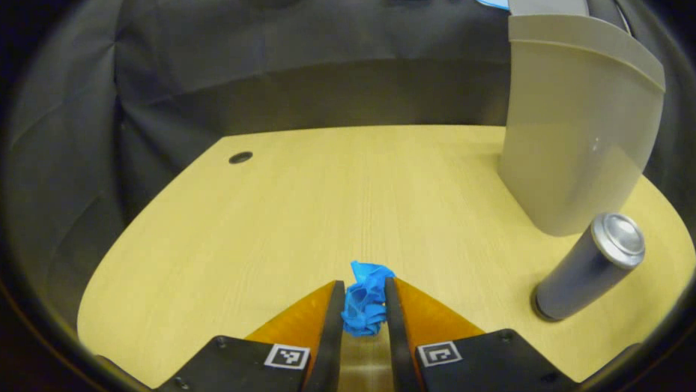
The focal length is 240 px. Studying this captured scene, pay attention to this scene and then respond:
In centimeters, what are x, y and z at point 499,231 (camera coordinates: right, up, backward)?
(19.6, -5.6, -26.6)

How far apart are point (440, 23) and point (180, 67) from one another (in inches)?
28.34

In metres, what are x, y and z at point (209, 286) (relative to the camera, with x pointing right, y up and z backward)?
(-0.167, -0.126, -0.235)

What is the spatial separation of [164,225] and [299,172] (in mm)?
281

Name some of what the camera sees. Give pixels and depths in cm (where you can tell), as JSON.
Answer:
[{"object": "pop can", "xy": [589, 267]}, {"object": "garbage bin", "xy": [578, 150]}, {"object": "pale wooden bench", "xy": [301, 202], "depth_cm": 36.0}]

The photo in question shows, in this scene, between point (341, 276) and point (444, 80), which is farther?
point (444, 80)

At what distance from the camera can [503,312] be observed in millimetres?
176

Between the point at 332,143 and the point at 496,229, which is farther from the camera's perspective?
the point at 332,143

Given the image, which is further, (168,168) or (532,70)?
(168,168)

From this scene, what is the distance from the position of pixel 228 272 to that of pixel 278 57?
0.534m

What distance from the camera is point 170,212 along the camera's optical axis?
0.358 metres

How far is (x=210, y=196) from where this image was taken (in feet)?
1.285

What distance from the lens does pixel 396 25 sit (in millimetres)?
391

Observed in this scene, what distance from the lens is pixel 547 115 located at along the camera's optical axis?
8.07 inches

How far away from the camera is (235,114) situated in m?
0.591

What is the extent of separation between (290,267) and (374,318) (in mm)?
170

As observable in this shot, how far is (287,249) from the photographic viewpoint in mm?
285

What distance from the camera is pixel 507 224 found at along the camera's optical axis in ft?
0.895
